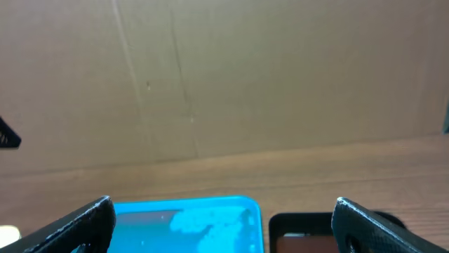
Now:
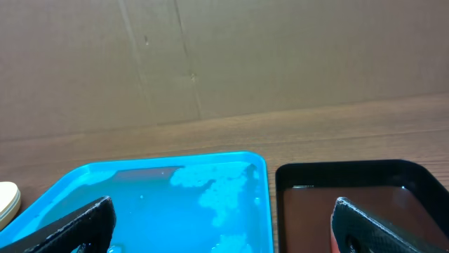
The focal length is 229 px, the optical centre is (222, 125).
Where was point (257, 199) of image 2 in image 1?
[252, 246]
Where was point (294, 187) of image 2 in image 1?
[286, 235]
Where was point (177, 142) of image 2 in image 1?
[176, 182]
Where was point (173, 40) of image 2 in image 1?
[174, 86]
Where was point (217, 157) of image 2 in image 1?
[214, 201]
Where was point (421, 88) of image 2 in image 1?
[401, 131]
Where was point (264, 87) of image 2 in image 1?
[257, 129]
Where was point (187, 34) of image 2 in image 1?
[187, 80]
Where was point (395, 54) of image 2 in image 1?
[375, 102]
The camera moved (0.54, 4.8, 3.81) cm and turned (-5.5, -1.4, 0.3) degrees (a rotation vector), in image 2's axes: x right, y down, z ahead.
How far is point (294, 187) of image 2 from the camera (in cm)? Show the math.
Same point in image 1: (286, 235)
Lens distortion: small
Corrected for the turn = (286, 235) rotated by (5.5, 1.4, -0.3) degrees = (290, 209)
Shift in y = 209 − 187 = 22 px
Pixels from centre = 209 − 125 = 84 px
Depth = (focal length × move down − pixels from centre × move ahead) ÷ shift = (229 × 4.8 − 84 × 3.81) ÷ 22 = (1099.2 − 320.04) ÷ 22 = 779.16 ÷ 22 = 35.4 cm
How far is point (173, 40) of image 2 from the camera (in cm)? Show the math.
Same point in image 1: (174, 86)
Lens distortion: small
Corrected for the turn = (174, 86) rotated by (5.5, 1.4, -0.3) degrees = (179, 63)
Shift in y = 63 − 40 = 23 px
Pixels from centre = 63 − 125 = -62 px
Depth = (focal length × move down − pixels from centre × move ahead) ÷ shift = (229 × 4.8 − (-62) × 3.81) ÷ 23 = (1099.2 − (-236.22)) ÷ 23 = 1335.42 ÷ 23 = 58.1 cm
